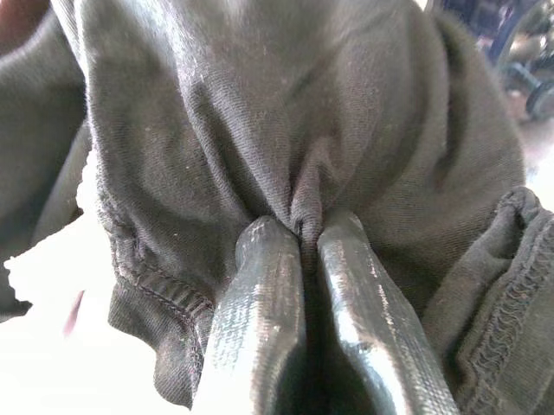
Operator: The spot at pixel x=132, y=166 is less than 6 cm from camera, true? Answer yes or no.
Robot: No
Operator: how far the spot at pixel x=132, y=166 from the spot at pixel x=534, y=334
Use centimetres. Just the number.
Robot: 11.0
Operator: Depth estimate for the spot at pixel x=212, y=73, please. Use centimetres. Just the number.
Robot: 8.9
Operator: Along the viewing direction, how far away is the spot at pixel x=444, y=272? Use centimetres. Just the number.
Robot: 10.2
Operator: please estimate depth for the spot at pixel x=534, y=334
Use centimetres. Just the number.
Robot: 8.1
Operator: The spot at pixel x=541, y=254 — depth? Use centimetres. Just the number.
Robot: 8.2
